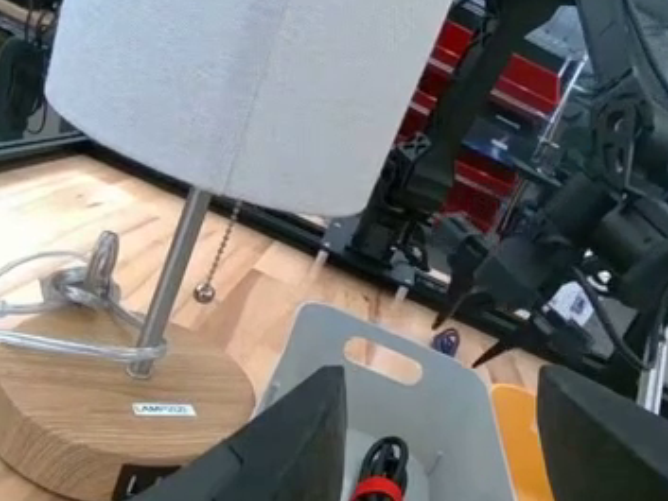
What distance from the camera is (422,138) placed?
714 millimetres

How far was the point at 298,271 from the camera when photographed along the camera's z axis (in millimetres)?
736

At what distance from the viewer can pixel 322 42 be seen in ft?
0.760

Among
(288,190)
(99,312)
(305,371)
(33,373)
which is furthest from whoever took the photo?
(305,371)

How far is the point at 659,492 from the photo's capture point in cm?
6.3

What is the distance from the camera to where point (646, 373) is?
0.769 metres

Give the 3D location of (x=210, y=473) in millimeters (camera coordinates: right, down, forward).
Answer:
(-13, 24, 66)

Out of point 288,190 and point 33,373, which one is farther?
point 33,373

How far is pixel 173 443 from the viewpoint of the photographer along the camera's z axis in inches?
12.14

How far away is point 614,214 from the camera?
0.468 m

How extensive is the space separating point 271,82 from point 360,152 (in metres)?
0.054

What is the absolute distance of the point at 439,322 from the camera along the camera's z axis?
0.654 meters

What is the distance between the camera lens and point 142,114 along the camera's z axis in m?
0.238

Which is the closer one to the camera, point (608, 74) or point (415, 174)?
point (608, 74)

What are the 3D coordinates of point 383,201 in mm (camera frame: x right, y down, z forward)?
(62, -60, 761)

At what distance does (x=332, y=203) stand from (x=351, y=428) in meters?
0.239

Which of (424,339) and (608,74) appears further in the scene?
(424,339)

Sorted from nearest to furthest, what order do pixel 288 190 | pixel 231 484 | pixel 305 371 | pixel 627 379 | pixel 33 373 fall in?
pixel 231 484 → pixel 288 190 → pixel 33 373 → pixel 305 371 → pixel 627 379

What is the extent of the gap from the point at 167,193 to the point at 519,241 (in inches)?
17.96

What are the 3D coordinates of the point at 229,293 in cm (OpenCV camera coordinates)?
(-9.8, 4.2, 59.8)

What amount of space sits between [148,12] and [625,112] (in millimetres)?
383

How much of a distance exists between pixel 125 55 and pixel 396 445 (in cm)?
28.8

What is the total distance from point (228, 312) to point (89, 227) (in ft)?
0.527
